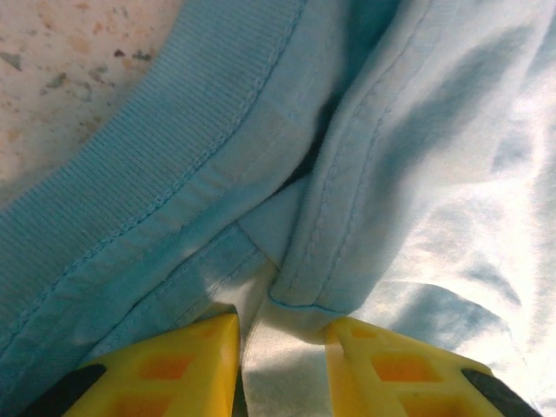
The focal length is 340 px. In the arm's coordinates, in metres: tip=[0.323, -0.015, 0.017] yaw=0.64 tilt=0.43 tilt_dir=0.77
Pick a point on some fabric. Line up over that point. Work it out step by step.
Fabric: pixel (314, 162)
Spot straight below the gripper: (282, 332)
Error right in the image ≈ 0.009 m
Error up in the image ≈ 0.047 m
Image right, in the arm's axes = (cos(yaw), sin(yaw)) = (cos(0.64), sin(0.64)) = (0.802, 0.597)
Image up, in the arm's axes = (-sin(yaw), cos(yaw)) = (-0.597, 0.802)
Move = error right · image right + error up · image up = 0.009 · (0.802, 0.597) + 0.047 · (-0.597, 0.802) = (-0.021, 0.043) m
New position = tip + move = (0.323, -0.015) + (-0.021, 0.043) = (0.302, 0.028) m
Distance to move = √((-0.021)² + 0.043²) = 0.048 m
Lined up before the move (within 0.02 m)? 0.048 ≥ 0.02, so no
